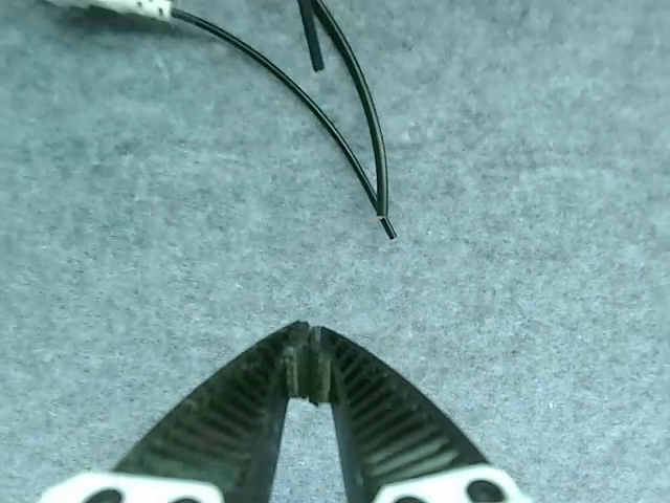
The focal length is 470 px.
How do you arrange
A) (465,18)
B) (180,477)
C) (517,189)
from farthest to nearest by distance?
(517,189), (465,18), (180,477)

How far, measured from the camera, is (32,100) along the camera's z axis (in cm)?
20.3

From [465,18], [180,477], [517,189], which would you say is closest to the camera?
[180,477]

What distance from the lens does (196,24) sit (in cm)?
18.5

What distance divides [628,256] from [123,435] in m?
0.277

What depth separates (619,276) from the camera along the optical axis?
0.745 ft

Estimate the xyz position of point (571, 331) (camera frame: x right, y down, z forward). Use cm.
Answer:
(11.2, 4.0, 23.6)

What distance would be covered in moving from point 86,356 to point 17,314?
0.039 metres

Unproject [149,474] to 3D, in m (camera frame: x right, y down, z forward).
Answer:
(-0.032, 0.036, 0.077)

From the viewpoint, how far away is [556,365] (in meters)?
0.243

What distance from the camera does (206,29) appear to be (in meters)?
0.187

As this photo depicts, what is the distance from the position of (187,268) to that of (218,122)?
0.071 m

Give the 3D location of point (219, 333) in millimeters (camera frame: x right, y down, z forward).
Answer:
(-65, 41, 239)

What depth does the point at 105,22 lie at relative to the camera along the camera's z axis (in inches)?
7.58

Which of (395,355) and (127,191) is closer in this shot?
(127,191)

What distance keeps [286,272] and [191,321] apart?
2.18 inches

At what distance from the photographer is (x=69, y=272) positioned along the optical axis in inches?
9.03

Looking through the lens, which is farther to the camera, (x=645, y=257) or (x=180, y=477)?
(x=645, y=257)

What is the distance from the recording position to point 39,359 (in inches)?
9.66

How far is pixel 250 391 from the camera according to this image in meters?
0.100

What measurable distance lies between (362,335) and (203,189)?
0.105 metres

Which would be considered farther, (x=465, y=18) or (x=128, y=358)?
(x=128, y=358)

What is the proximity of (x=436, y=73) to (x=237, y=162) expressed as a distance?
9.4 centimetres
